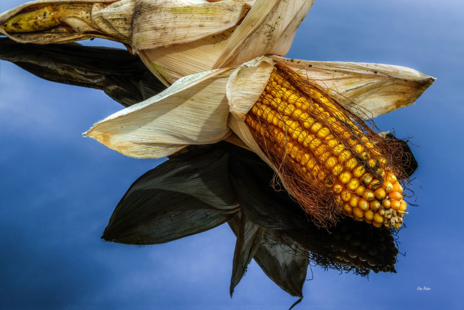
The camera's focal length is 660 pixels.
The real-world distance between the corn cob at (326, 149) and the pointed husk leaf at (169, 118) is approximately 122mm.
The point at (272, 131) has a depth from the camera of 487mm.
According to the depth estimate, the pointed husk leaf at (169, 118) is 499mm from the camera.
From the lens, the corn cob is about 463mm away.
